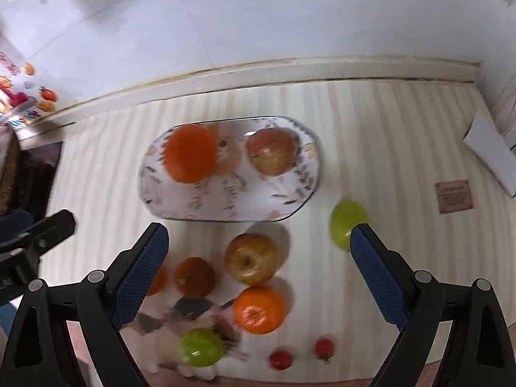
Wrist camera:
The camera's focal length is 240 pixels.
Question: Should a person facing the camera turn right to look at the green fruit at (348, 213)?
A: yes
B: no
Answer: B: no

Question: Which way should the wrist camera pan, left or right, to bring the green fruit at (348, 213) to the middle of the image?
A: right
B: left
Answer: A: right

